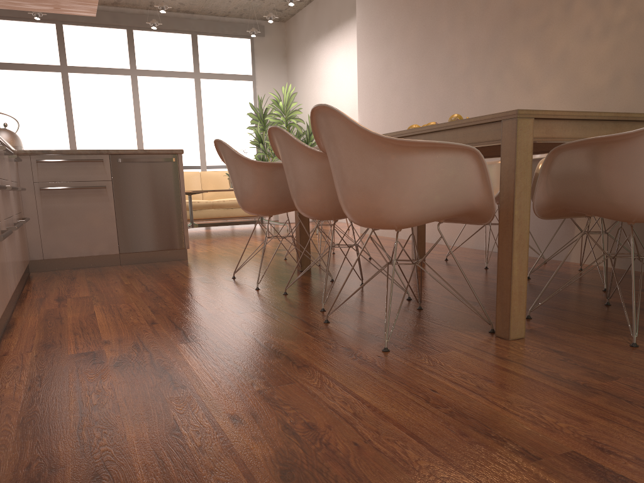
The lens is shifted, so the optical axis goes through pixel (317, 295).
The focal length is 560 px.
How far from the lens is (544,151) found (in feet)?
9.79

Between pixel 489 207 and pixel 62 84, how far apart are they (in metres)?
8.46

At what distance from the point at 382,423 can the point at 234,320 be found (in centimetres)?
125

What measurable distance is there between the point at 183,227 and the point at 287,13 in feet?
20.6

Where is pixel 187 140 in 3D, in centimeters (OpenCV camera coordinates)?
(-221, -263, 942)

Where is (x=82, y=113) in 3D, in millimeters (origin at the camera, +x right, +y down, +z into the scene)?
(-3696, -2852, 8702)

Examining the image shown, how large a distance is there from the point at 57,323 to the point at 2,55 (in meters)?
7.54

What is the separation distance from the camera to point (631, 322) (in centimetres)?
222

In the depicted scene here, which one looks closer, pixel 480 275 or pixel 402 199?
pixel 402 199

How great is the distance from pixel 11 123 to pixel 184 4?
3.21 metres

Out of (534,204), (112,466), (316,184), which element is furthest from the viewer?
(316,184)

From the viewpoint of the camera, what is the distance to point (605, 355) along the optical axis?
1.83 meters

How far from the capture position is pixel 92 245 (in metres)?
4.33

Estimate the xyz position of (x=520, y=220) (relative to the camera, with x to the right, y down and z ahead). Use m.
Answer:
(0.71, -0.26, 1.96)

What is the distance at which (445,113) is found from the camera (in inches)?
193

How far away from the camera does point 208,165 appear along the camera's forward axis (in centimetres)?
963

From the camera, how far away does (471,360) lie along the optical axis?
183cm

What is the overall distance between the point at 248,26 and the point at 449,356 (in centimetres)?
914

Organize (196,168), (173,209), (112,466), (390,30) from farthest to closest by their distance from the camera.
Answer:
1. (196,168)
2. (390,30)
3. (173,209)
4. (112,466)

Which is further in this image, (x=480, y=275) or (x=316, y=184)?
(x=480, y=275)

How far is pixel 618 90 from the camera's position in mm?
3388

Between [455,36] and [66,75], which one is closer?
[455,36]

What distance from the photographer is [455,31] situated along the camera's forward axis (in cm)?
468
